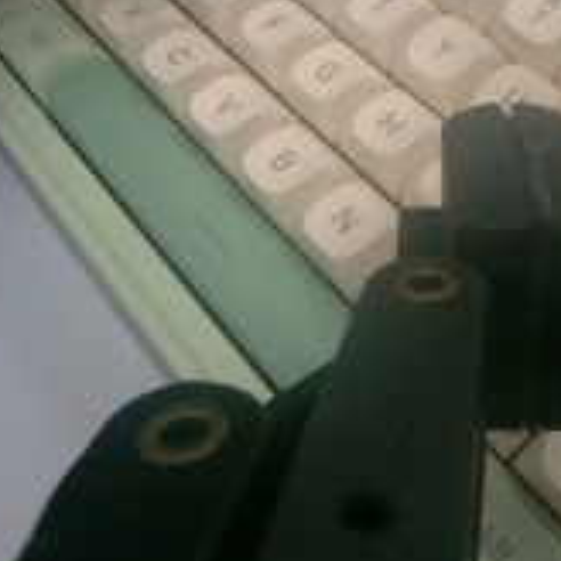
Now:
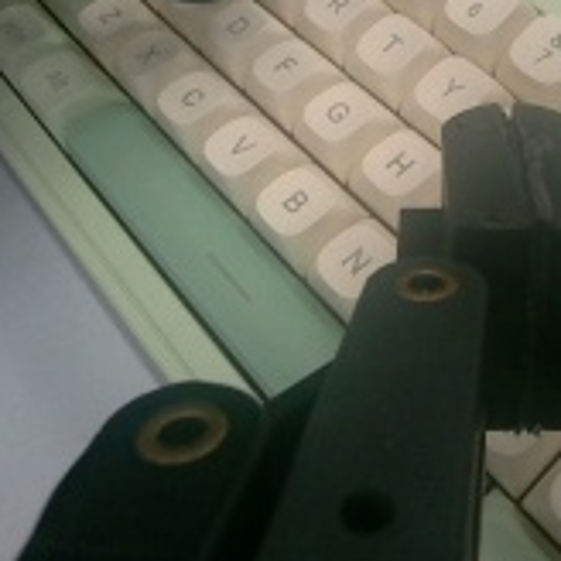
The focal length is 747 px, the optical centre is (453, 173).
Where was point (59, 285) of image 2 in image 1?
[41, 248]
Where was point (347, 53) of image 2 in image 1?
[336, 12]
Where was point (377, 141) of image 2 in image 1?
[368, 101]
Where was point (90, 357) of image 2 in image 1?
[72, 321]
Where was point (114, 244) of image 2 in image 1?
[96, 204]
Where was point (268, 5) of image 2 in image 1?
out of view
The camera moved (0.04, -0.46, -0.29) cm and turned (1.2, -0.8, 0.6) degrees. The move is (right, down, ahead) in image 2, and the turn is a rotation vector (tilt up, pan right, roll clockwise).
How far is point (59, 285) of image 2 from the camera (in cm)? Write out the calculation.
Same point in image 1: (41, 248)
Lens distortion: small
Corrected for the turn = (41, 248) rotated by (-1.2, 0.8, -0.6) degrees = (54, 267)
Shift in y = 267 − 285 = -18 px
Pixels from centre = 267 − 173 = 94 px
Depth = (focal length × move down − pixels from centre × move ahead) / shift = (747 × (-0.46) − 94 × (-0.29)) / (-18) = (-343.62 − (-27.26)) / (-18) = -316.36 / (-18) = 17.6 cm
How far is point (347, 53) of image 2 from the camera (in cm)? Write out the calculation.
Same point in image 1: (336, 12)
Lens distortion: small
Corrected for the turn = (336, 12) rotated by (-1.2, 0.8, -0.6) degrees = (346, 30)
Shift in y = 30 − 53 = -23 px
Pixels from centre = 30 − 173 = -143 px
Depth = (focal length × move down − pixels from centre × move ahead) / shift = (747 × (-0.46) − (-143) × (-0.29)) / (-23) = (-343.62 − 41.47) / (-23) = -385.09 / (-23) = 16.7 cm
